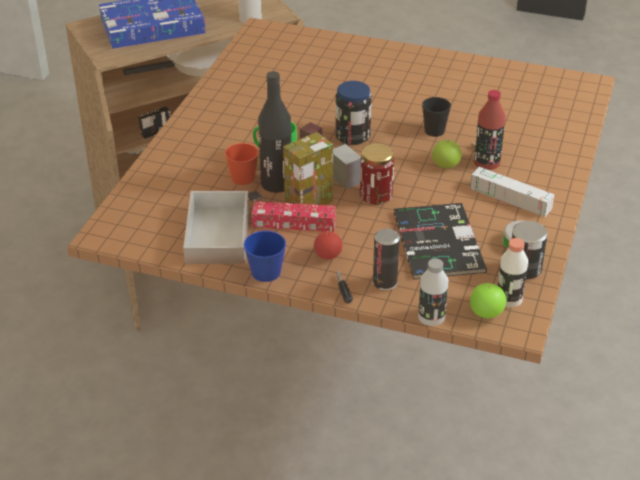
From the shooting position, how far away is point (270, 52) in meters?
3.219

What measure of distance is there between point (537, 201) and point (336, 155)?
0.479 m

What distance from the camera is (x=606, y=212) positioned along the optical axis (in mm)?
4039

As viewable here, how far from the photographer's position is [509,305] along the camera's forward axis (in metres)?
2.399

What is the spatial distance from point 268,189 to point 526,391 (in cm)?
114.0

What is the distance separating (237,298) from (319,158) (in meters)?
1.210

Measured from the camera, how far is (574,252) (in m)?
3.870

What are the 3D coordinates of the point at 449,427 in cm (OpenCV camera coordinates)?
(37.0, 53.6, 327.2)

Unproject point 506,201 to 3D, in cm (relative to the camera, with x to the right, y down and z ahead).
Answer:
(43.6, -9.0, 267.8)

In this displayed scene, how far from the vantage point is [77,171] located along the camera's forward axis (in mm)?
4241

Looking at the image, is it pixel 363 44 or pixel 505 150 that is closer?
pixel 505 150

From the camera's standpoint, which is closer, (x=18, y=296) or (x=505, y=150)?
(x=505, y=150)

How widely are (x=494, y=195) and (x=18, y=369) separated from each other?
5.266 ft

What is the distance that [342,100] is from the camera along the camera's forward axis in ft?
9.164

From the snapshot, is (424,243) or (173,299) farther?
(173,299)

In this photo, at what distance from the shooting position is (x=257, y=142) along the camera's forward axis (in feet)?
9.231

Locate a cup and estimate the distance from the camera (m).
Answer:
(265, 254), 2.501 m

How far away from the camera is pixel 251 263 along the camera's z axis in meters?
2.437
